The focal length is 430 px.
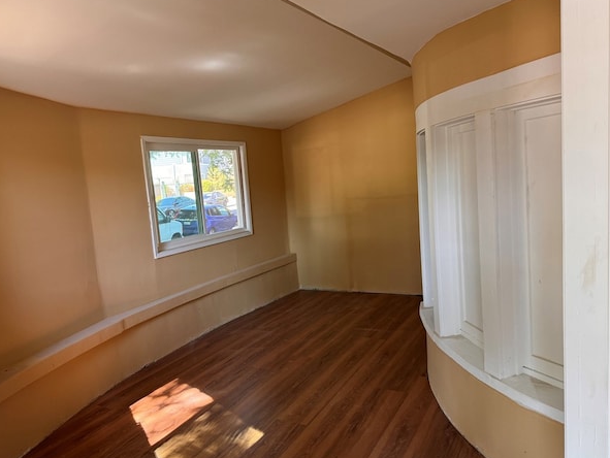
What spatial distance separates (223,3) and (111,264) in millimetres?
2233

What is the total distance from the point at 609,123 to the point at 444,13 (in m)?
1.21

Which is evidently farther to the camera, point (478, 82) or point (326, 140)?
point (326, 140)

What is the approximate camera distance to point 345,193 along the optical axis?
5.51 meters

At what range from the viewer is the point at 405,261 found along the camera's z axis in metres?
5.22

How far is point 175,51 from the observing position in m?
2.62

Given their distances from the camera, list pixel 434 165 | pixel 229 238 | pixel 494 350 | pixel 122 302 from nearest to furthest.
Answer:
pixel 494 350 < pixel 434 165 < pixel 122 302 < pixel 229 238

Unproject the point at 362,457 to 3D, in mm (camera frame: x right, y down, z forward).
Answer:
(306, 1210, 2271)

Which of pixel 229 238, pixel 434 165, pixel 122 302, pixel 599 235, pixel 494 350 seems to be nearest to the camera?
pixel 599 235

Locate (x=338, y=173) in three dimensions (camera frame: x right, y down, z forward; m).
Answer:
(0.42, -0.71, 5.53)

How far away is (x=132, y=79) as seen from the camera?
9.59 ft

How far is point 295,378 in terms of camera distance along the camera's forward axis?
327 centimetres

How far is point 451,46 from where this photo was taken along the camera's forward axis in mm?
2297

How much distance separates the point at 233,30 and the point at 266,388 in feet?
7.90

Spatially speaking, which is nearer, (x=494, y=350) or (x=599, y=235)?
(x=599, y=235)

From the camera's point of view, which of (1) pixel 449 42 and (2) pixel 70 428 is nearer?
(1) pixel 449 42

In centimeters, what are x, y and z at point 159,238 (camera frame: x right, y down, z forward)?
(-135, 9, 398)

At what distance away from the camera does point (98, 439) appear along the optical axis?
2604mm

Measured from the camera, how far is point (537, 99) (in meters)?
1.79

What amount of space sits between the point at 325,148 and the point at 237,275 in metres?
2.01

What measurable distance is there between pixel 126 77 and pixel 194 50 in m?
0.55

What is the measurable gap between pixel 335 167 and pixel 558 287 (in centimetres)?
388

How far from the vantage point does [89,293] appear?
3239mm
